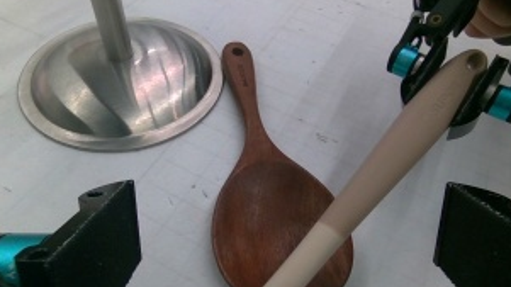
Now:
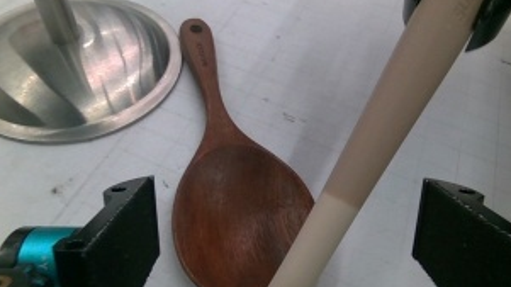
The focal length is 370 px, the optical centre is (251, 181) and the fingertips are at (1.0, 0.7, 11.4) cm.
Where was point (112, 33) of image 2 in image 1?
[157, 52]
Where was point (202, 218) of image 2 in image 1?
[239, 227]
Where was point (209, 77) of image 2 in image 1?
[249, 96]
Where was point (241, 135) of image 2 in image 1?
[278, 151]
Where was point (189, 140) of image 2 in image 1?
[228, 154]
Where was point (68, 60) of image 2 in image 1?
[120, 76]
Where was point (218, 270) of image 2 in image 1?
[253, 276]
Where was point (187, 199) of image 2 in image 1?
[226, 209]
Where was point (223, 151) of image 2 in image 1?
[260, 167]
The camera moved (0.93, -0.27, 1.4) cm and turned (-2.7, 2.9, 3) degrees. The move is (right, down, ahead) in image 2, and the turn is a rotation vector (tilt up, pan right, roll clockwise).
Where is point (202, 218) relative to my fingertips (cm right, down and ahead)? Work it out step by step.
Same point in image 1: (239, 227)
Lens distortion: small
Without the rotation = (239, 227) rotated by (2.7, -2.9, -3) degrees = (222, 211)
Disparity in x = 222 - 202 = 20 px
Pixels from centre = 222 - 251 = -29 px
Depth = (focal length * move right - pixels from centre * move ahead) / disparity = (370 * 0.93 - (-29) * 1.4) / 20 = (344.1 - (-40.6)) / 20 = 384.7 / 20 = 19.2 cm
Right of the camera = (x - centre x) * depth / focal length = (202 - 251) * 19.2 / 370 = -2.5 cm
Down from the camera = (y - centre y) * depth / focal length = (218 - 181) * 19.2 / 370 = 1.9 cm
Offset = (right, down, depth) - fingertips = (-2.5, 1.9, 19.2) - (1.0, 0.7, 11.4) = (-3.5, 1.2, 7.8) cm
Between the fingers? no
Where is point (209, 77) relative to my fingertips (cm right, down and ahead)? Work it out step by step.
Same point in image 1: (249, 96)
Lens distortion: small
Without the rotation = (249, 96) rotated by (2.7, -2.9, -3) degrees = (225, 78)
Disparity in x = 225 - 209 = 16 px
Pixels from centre = 225 - 251 = -26 px
Depth = (focal length * move right - pixels from centre * move ahead) / disparity = (370 * 0.93 - (-26) * 1.4) / 16 = (344.1 - (-36.4)) / 16 = 380.5 / 16 = 23.8 cm
Right of the camera = (x - centre x) * depth / focal length = (209 - 251) * 23.8 / 370 = -2.7 cm
Down from the camera = (y - centre y) * depth / focal length = (77 - 181) * 23.8 / 370 = -6.7 cm
Offset = (right, down, depth) - fingertips = (-2.7, -6.7, 23.8) - (1.0, 0.7, 11.4) = (-3.7, -7.4, 12.4) cm
Between the fingers? no
